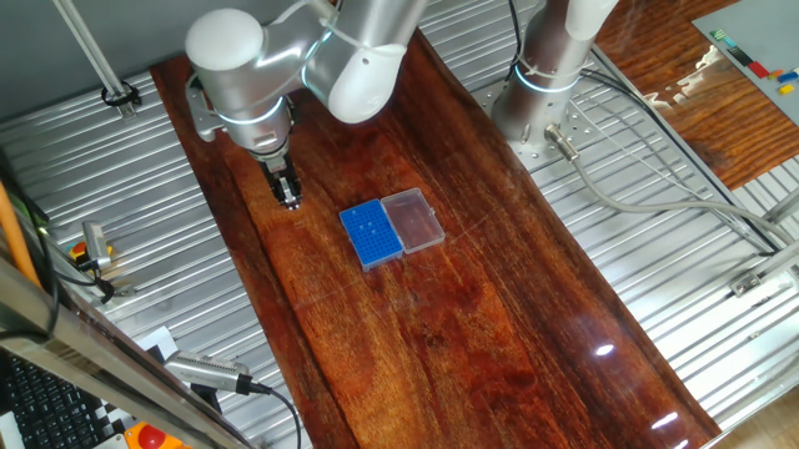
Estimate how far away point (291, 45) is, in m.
0.719
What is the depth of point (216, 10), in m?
0.676
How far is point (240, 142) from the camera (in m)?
0.852
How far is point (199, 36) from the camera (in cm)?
66.6
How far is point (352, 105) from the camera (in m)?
0.724
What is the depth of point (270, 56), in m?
0.715
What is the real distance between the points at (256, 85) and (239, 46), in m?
0.069
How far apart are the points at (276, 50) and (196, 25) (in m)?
0.096
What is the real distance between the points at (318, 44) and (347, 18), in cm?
5.9
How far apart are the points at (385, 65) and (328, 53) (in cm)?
7.2
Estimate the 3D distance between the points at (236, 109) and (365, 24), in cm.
21.6
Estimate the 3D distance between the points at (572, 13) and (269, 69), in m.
0.488
